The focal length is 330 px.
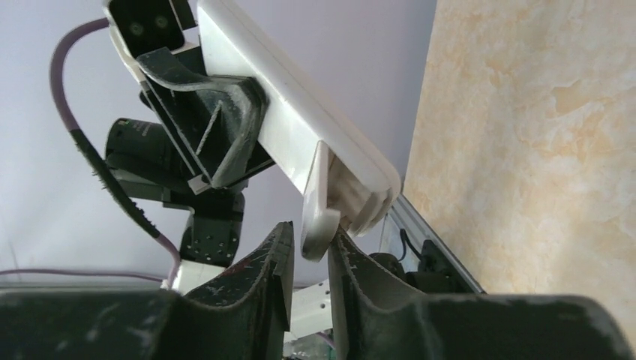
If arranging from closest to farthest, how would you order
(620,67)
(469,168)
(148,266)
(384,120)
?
1. (620,67)
2. (469,168)
3. (384,120)
4. (148,266)

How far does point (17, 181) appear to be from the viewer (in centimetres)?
64.9

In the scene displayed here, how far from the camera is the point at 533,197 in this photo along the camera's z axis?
33.4 cm

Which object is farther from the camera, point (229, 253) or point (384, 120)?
point (384, 120)

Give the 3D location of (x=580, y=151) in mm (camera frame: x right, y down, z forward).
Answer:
(232, -27, 284)

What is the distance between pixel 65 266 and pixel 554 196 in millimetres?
930

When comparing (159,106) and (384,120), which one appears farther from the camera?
(384,120)

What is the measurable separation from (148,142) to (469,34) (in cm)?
43.9

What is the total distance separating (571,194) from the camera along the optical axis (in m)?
0.291

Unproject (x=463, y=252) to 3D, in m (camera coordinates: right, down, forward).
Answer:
(0.206, 0.099, 0.456)

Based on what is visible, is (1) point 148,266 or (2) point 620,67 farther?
(1) point 148,266

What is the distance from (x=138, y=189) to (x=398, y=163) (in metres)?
0.553

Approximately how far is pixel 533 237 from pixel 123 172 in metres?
0.402

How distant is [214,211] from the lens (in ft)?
1.040

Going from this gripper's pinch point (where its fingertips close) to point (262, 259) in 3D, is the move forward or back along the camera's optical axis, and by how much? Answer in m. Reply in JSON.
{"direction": "back", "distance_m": 0.054}

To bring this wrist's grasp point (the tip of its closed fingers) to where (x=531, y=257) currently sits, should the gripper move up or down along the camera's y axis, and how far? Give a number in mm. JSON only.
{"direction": "down", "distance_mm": 58}

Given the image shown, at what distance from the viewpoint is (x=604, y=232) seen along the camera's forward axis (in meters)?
0.262

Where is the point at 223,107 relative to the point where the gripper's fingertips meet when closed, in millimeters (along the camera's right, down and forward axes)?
(-45, -59, 18)

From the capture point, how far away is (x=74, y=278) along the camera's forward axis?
74.9cm

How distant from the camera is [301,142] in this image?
0.137 metres

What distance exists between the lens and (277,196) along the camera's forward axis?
72.3cm

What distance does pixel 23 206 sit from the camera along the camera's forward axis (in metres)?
0.670

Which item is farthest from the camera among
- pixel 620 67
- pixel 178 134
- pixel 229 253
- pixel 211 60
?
pixel 229 253

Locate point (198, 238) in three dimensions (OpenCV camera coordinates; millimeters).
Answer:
(-120, 56, 323)

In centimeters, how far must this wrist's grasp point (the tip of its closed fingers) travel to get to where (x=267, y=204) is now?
59.1

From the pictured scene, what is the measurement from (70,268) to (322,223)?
0.868 meters

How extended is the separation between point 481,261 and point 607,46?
10.46 inches
